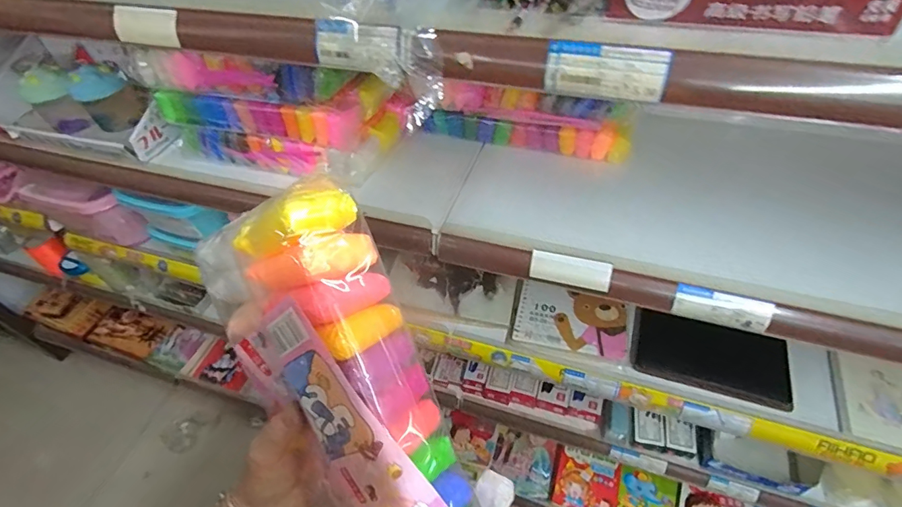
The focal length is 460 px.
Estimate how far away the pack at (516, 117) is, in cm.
64.6
